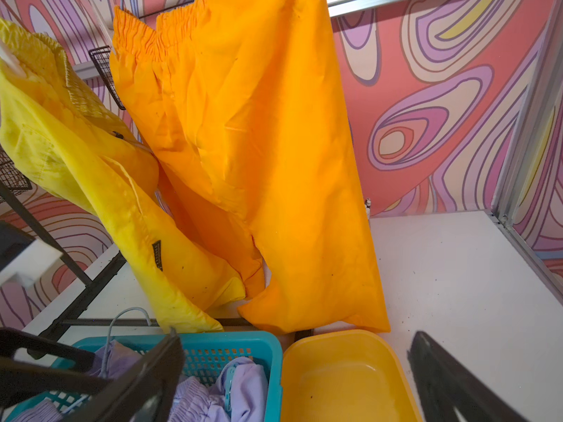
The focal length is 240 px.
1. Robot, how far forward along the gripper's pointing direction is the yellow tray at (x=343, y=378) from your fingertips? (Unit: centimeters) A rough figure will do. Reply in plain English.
Projected onto the approach axis, the distance from the fingertips to the yellow tray at (x=343, y=378) comes to 15 cm.
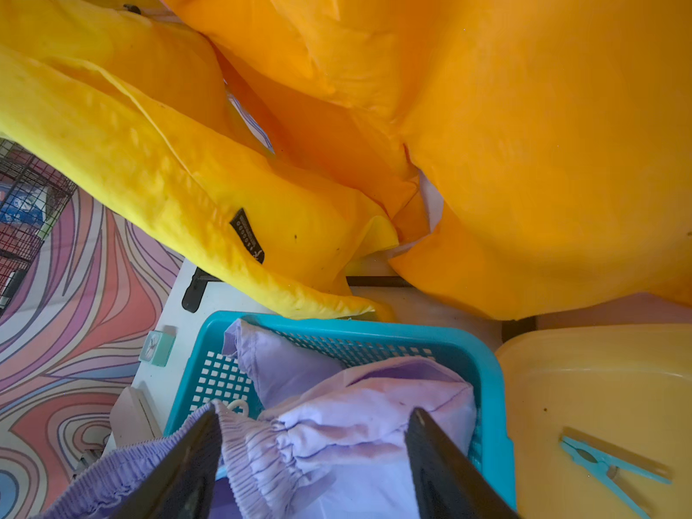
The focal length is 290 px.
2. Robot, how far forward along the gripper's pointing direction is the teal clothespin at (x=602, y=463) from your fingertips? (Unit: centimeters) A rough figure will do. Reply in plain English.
Projected onto the approach axis, the distance from the fingertips to the teal clothespin at (x=602, y=463) comes to 7 cm.
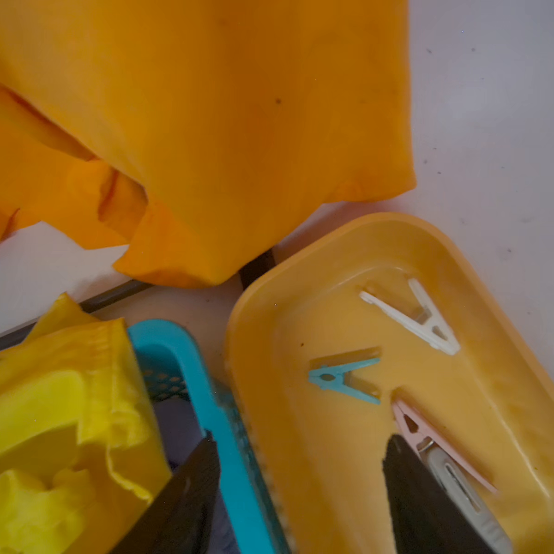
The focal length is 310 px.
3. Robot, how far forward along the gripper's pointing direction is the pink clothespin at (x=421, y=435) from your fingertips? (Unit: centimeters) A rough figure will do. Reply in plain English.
Projected onto the approach axis, the distance from the fingertips to the pink clothespin at (x=421, y=435) comes to 9 cm.
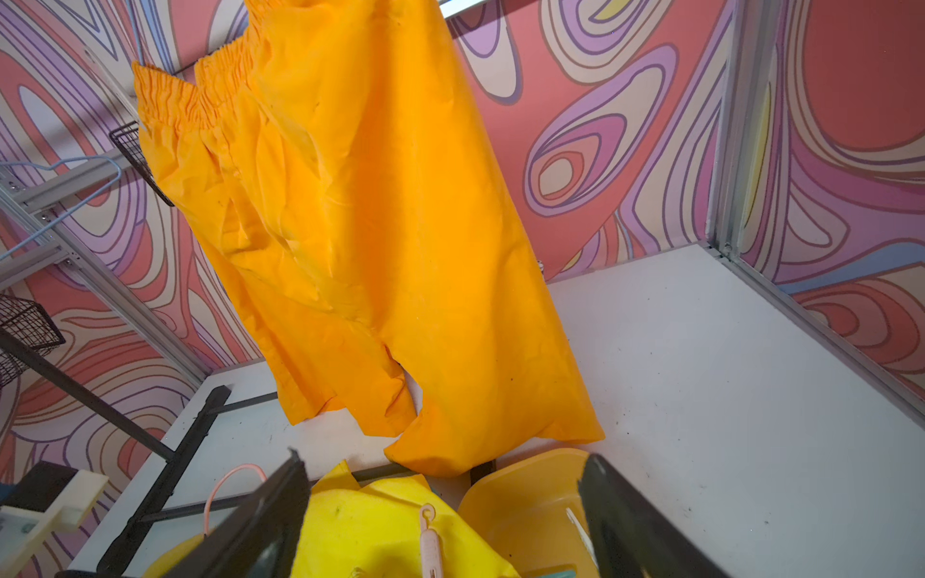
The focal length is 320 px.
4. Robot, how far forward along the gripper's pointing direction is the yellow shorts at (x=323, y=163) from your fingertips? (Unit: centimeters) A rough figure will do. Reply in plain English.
Projected onto the approach axis, the distance from the fingertips to the yellow shorts at (x=323, y=163) comes to 15 cm.
